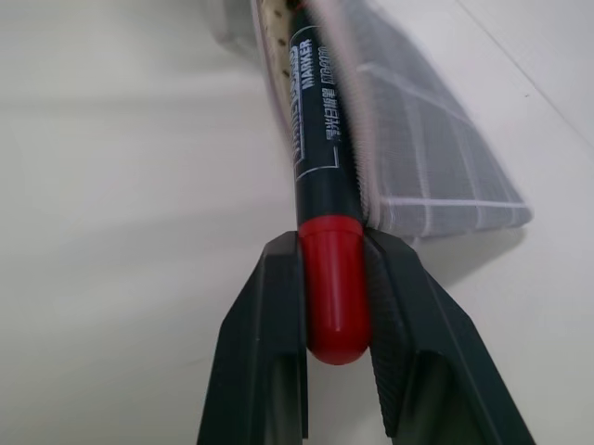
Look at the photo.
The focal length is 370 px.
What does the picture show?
A dark gripper holds the red end of a marker that is partly inside a grey checked fabric pouch on a white surface.
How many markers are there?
One marker.
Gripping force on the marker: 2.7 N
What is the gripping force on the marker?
2.7 N
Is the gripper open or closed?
The gripper is closed on the red end of a marker.
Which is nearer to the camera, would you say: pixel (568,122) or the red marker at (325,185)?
The red marker at (325,185)
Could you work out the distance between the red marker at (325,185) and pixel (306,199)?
Approx. 0.6 cm
